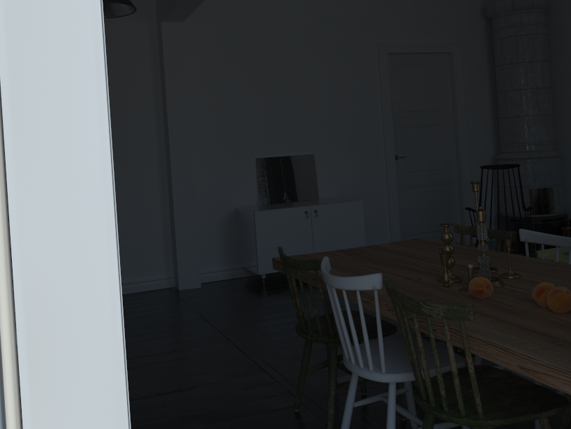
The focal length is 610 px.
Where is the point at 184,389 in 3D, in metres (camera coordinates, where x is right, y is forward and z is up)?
(-0.58, 3.62, -0.99)

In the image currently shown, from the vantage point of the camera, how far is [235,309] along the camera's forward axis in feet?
17.3

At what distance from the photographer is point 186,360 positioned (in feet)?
13.4

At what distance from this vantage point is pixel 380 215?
7.20 m

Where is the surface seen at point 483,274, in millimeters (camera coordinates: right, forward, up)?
(810, 2606, -240)

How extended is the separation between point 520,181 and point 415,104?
5.40ft

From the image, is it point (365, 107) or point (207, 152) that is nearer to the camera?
point (207, 152)

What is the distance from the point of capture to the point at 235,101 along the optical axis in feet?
21.0

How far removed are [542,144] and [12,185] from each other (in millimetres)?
7664

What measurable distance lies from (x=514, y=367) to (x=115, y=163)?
484cm

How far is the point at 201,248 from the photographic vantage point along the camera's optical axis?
252 inches

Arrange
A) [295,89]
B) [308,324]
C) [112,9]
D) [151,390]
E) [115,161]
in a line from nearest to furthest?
[308,324], [112,9], [151,390], [115,161], [295,89]

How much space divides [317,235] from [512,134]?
2.83 meters

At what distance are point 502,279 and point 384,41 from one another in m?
4.92

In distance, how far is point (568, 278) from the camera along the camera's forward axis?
2.64 metres

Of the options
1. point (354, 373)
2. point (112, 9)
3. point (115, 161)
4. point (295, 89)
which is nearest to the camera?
point (354, 373)

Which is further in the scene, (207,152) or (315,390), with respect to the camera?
(207,152)

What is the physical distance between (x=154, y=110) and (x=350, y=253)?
3.30 meters

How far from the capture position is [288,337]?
4.45 m

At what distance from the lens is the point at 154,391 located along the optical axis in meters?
3.59

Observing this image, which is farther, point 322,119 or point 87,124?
point 322,119

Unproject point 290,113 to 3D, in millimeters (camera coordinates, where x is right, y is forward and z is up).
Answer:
(59, 6667, 1103)

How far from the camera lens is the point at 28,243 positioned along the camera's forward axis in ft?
0.91
